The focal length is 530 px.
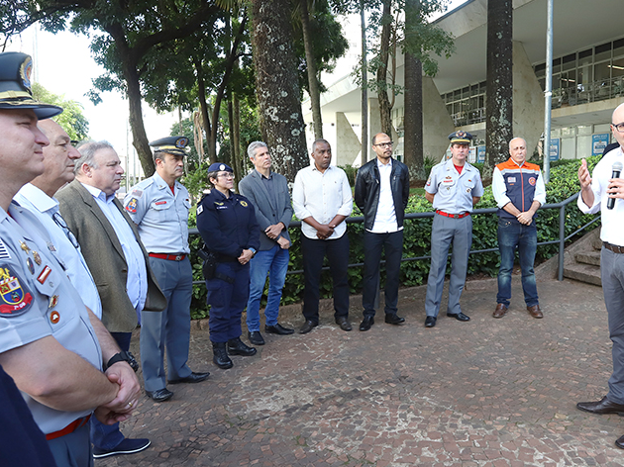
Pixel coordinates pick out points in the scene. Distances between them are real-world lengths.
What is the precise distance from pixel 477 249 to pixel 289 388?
3.95 m

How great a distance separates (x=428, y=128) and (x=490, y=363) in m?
27.8

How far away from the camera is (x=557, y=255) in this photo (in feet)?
25.6

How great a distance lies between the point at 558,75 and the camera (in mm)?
27036

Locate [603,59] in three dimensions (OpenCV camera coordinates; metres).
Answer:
(13.38, -7.95, 24.19)

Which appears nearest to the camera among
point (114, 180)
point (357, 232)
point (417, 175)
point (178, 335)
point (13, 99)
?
point (13, 99)

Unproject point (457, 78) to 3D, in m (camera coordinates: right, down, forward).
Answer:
(8.76, -9.32, 31.92)

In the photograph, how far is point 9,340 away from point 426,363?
158 inches

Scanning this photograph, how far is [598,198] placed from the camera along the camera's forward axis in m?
3.82

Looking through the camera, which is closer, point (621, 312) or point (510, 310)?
point (621, 312)

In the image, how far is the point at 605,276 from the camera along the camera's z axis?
11.5 ft

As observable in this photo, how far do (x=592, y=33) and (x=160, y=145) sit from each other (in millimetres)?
24302

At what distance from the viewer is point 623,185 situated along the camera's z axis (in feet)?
10.7

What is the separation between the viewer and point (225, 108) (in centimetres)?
3336

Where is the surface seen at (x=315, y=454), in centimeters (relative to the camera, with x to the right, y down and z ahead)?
(2, 138, 322)

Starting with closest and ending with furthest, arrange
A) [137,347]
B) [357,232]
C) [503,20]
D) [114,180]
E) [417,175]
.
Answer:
1. [114,180]
2. [137,347]
3. [357,232]
4. [503,20]
5. [417,175]

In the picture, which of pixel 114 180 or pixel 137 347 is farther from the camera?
pixel 137 347

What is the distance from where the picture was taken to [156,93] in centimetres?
1954

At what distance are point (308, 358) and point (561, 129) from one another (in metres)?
27.4

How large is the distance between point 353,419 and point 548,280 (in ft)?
16.8

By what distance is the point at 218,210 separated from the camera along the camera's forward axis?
4906mm

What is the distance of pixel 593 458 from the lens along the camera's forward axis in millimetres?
3032

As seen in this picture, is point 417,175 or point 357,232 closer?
point 357,232
